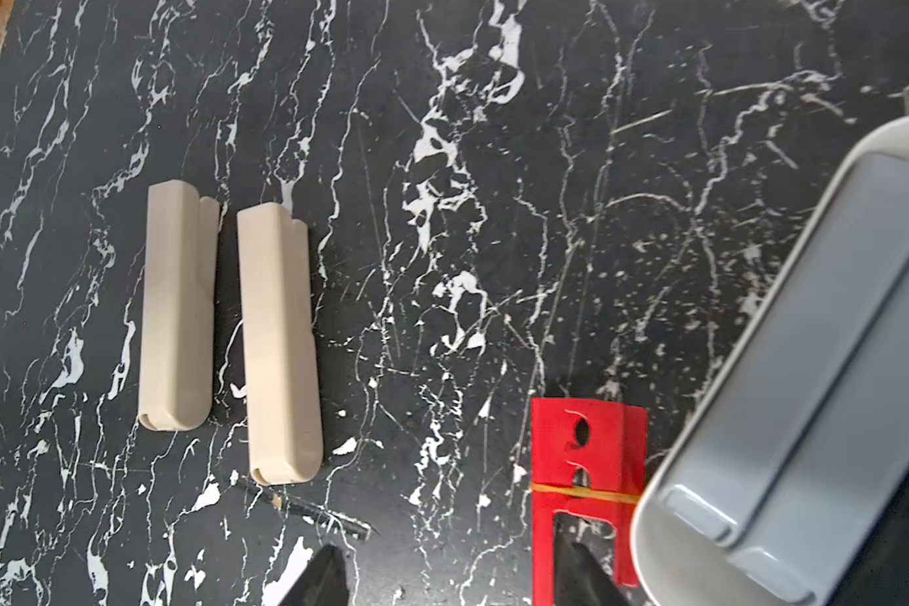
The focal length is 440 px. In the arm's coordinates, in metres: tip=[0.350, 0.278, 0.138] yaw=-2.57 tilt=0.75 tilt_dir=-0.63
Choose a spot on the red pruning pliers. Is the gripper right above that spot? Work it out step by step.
Red pruning pliers: pixel (583, 460)
Where the gripper would land: (536, 491)
Error right in the picture ≈ 0.021 m
Error up in the picture ≈ 0.013 m
Picture right, in the arm's axes = (cos(yaw), sin(yaw)) = (cos(-2.57), sin(-2.57)) = (-0.841, -0.541)
Picture up, in the arm's axes = (-sin(yaw), cos(yaw)) = (0.541, -0.841)
Move = error right · picture right + error up · picture up = 0.021 · (-0.841, -0.541) + 0.013 · (0.541, -0.841) = (-0.011, -0.022) m
New position = tip + move = (0.350, 0.278) + (-0.011, -0.022) = (0.339, 0.256) m
Distance to move = √((-0.011)² + (-0.022)²) = 0.025 m
Lined up (within 0.02 m)? 0.025 ≥ 0.02, so no
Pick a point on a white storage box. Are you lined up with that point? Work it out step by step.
White storage box: pixel (682, 564)
Where the gripper would land: (536, 491)
Error right in the picture ≈ 0.055 m
Error up in the picture ≈ -0.020 m
Picture right, in the arm's axes = (cos(yaw), sin(yaw)) = (cos(-2.57), sin(-2.57)) = (-0.841, -0.541)
Picture up, in the arm's axes = (-sin(yaw), cos(yaw)) = (0.541, -0.841)
Move = error right · picture right + error up · picture up = 0.055 · (-0.841, -0.541) + (-0.020) · (0.541, -0.841) = (-0.057, -0.013) m
New position = tip + move = (0.350, 0.278) + (-0.057, -0.013) = (0.293, 0.265) m
Distance to move = √((-0.057)² + (-0.013)²) = 0.058 m
Lined up (within 0.02 m)? 0.058 ≥ 0.02, so no
